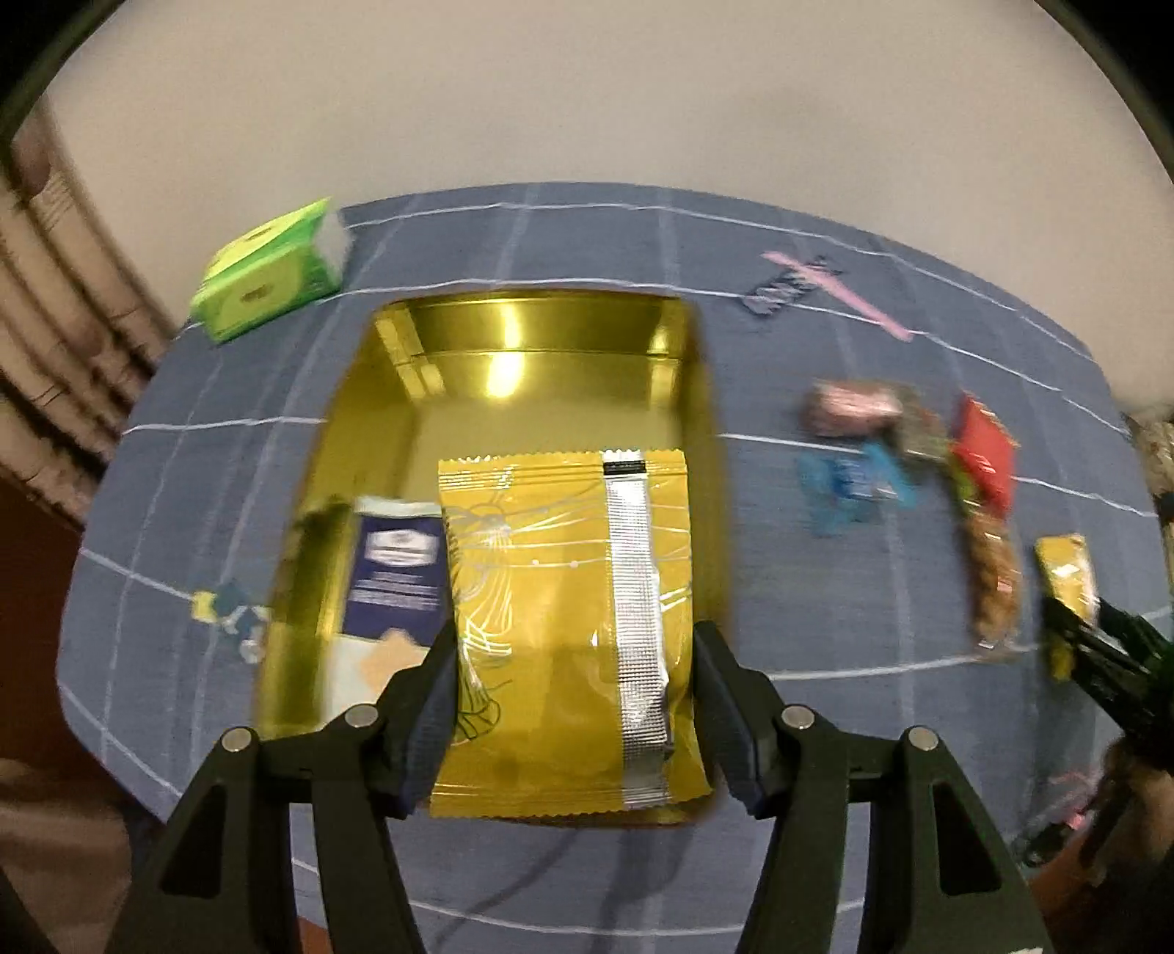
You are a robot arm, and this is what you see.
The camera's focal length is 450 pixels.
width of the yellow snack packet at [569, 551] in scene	5.3 cm.
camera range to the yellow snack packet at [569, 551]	10.0 cm.
